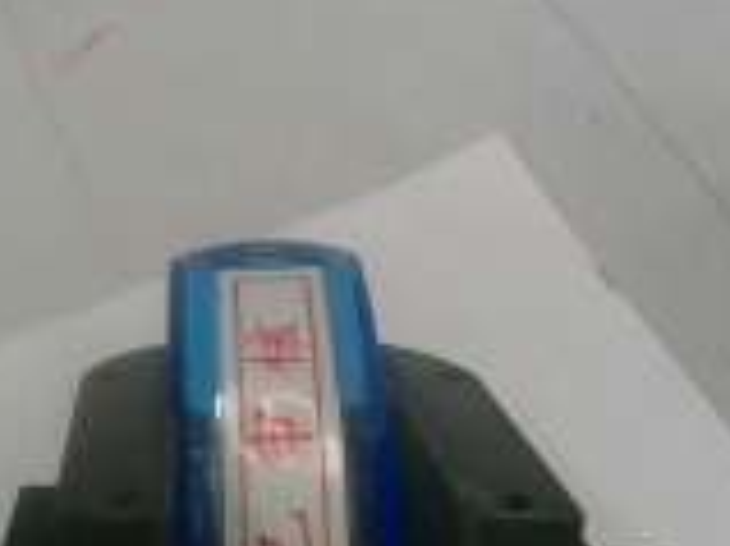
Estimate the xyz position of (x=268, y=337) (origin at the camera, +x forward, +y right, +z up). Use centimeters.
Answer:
(8.9, -0.9, -0.6)

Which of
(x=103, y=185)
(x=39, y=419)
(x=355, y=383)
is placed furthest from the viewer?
(x=103, y=185)

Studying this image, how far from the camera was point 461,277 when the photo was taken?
0.16 m

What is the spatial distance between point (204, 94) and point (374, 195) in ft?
0.12

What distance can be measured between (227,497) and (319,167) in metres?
0.10

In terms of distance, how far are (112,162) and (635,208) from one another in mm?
86

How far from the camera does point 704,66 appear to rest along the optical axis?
189 millimetres

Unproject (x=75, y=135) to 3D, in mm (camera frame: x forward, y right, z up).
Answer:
(172, -51, 24)

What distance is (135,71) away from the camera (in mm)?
181

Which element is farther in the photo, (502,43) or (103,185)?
(502,43)

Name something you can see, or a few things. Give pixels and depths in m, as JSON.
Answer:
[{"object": "blue stamp", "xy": [291, 497], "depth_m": 0.082}]

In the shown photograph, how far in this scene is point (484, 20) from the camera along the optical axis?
0.631ft

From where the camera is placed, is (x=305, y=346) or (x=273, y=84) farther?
(x=273, y=84)

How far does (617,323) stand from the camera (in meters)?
0.16

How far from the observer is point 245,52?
0.18 m

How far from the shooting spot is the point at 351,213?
16.7 cm

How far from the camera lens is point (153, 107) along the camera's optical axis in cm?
17.7
